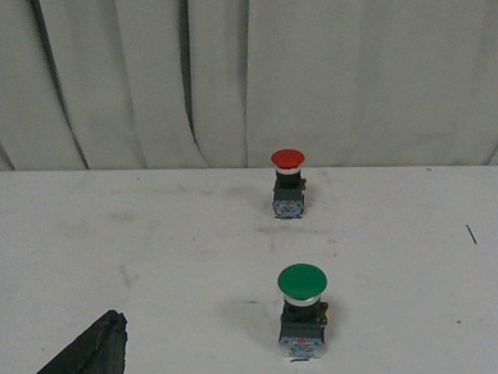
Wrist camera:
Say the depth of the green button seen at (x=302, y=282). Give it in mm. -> 392
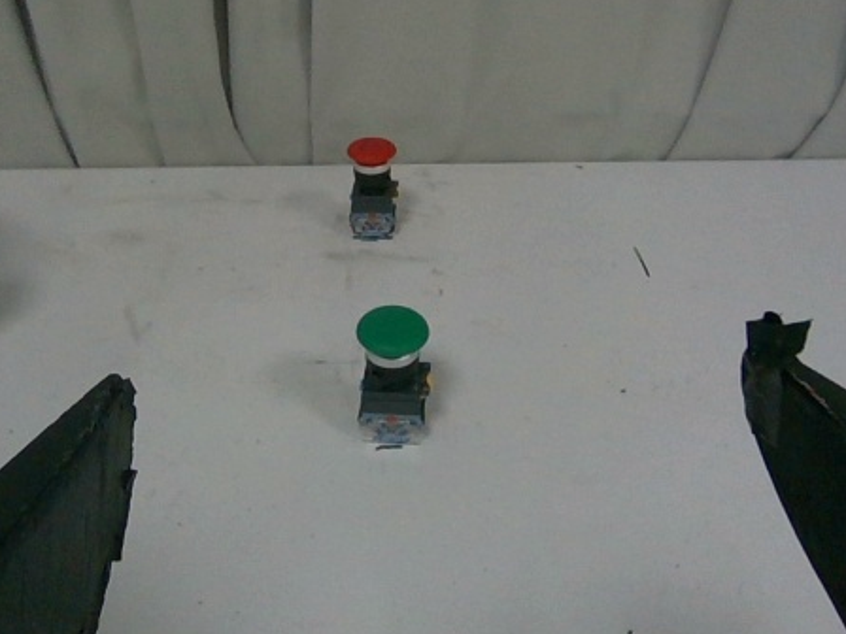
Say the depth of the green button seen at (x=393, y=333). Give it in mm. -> 391
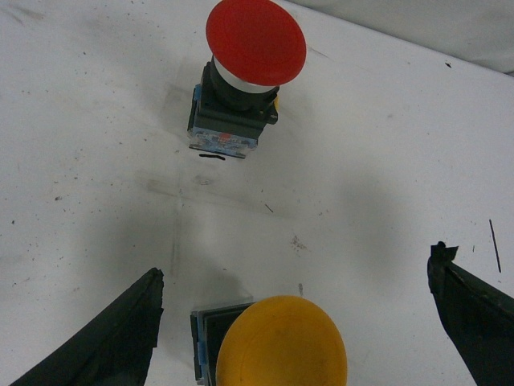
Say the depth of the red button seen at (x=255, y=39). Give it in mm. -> 118
